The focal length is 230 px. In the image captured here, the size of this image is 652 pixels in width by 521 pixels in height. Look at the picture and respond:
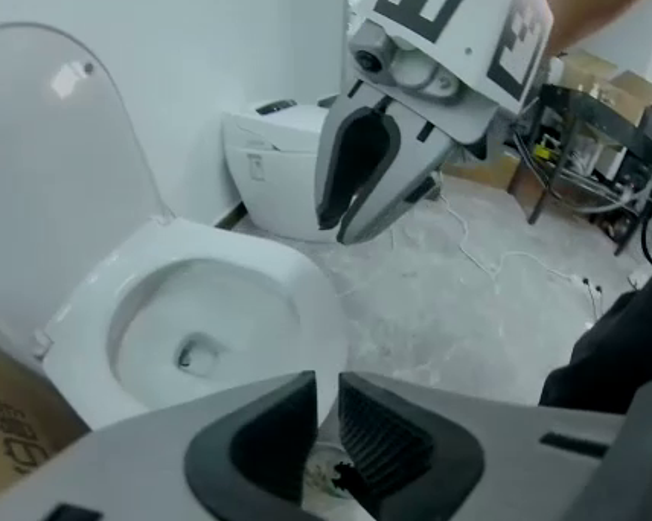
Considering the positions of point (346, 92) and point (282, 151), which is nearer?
point (346, 92)

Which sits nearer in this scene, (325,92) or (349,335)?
(349,335)

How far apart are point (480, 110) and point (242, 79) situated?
112.6 cm

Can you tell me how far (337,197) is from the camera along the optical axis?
18.0 cm

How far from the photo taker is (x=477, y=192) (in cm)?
138.4

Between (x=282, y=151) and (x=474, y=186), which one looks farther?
(x=474, y=186)

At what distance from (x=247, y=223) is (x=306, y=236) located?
0.32 metres

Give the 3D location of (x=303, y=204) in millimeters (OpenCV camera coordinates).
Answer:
(-83, -209, 842)

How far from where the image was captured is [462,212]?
119.2 centimetres

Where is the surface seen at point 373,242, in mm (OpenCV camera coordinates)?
(209, -77, 986)

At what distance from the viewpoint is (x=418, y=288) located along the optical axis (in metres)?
0.81

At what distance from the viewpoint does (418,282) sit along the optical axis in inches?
32.75

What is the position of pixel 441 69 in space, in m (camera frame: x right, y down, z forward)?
(0.061, -0.102, 0.094)

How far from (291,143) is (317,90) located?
4.540 feet

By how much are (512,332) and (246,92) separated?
1.47 meters

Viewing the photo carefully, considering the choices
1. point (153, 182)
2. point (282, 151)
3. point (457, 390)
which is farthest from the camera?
point (282, 151)

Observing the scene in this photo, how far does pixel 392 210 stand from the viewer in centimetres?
14.1

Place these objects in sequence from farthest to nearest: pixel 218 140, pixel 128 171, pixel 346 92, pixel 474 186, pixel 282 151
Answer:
1. pixel 474 186
2. pixel 218 140
3. pixel 282 151
4. pixel 128 171
5. pixel 346 92

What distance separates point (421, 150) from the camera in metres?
0.12

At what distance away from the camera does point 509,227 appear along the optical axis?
110.9cm

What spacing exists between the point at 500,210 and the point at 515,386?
1113 mm

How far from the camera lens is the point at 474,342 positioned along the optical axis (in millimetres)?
659

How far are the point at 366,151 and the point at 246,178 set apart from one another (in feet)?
2.59
